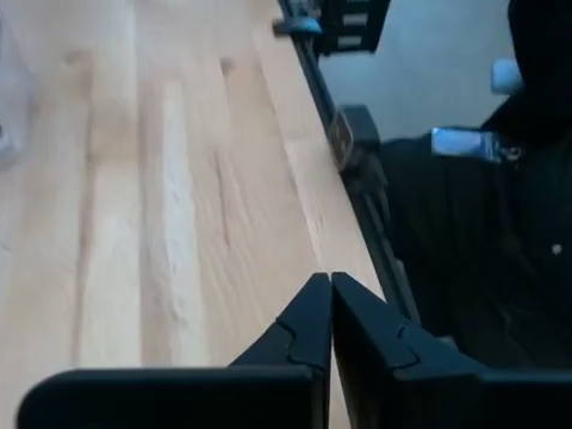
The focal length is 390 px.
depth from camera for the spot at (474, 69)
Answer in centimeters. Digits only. 182.7
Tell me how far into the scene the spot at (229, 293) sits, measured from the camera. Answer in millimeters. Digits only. 307
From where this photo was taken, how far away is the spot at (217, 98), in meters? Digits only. 0.428
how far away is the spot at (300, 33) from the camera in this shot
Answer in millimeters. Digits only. 500
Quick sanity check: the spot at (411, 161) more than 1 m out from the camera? no
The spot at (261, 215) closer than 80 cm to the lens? yes
